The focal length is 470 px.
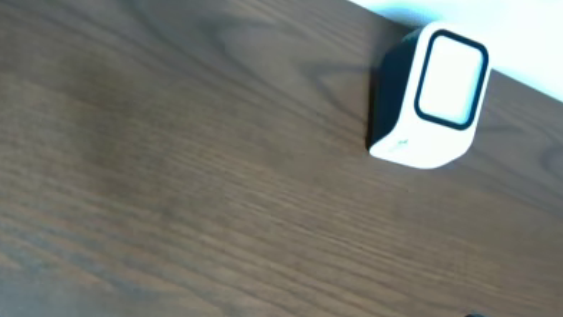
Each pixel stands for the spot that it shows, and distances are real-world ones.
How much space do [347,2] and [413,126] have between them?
0.175m

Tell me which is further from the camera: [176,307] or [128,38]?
[128,38]

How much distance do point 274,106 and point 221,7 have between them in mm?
110

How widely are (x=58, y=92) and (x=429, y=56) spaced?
32.9cm

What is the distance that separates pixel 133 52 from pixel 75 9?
0.200 feet

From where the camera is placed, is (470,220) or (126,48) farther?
(470,220)

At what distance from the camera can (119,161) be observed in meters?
0.375

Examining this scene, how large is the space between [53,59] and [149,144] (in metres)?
0.105

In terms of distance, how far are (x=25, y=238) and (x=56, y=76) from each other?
0.440 ft

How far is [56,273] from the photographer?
332 millimetres

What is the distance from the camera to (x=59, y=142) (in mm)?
356

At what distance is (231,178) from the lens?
417 millimetres

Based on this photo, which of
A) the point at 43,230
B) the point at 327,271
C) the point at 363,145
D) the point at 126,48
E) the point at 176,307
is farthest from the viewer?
the point at 363,145

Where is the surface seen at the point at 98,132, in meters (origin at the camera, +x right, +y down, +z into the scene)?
(-0.152, -0.022, 0.372)

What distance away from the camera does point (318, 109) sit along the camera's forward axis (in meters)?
0.479

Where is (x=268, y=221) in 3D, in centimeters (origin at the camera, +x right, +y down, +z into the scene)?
(-1.3, 5.7, 42.4)

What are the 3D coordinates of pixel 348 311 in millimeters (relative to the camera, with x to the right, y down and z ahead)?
(62, 143, 439)

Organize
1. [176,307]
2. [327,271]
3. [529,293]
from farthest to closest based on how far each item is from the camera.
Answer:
1. [529,293]
2. [327,271]
3. [176,307]

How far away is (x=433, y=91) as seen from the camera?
0.452 meters

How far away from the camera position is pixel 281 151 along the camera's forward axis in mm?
448

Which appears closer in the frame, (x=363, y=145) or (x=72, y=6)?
(x=72, y=6)

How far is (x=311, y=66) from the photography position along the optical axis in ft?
1.602

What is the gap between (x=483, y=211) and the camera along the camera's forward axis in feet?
1.798
